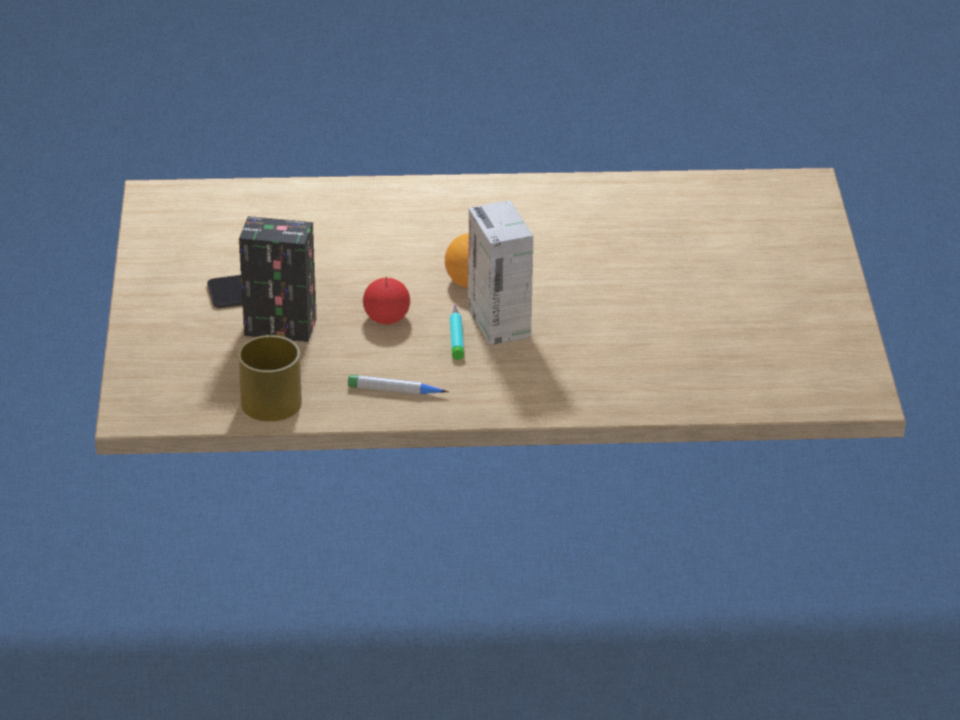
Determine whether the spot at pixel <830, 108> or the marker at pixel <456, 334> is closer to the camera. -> The marker at pixel <456, 334> is closest.
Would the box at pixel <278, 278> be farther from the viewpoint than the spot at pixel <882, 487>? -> no
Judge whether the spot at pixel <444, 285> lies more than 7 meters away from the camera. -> no
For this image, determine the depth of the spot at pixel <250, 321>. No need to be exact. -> About 3.6 meters.
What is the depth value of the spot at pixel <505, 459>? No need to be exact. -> Close to 4.7 meters.
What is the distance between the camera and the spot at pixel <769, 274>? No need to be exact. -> Close to 3.8 meters.
